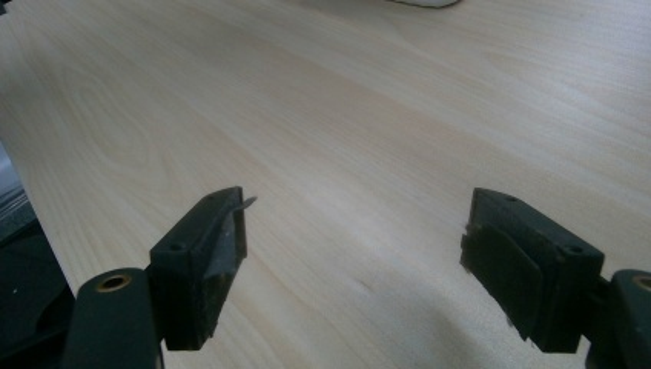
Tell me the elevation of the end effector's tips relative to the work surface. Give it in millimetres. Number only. 44
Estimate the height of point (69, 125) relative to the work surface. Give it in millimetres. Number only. 0
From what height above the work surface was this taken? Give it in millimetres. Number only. 140
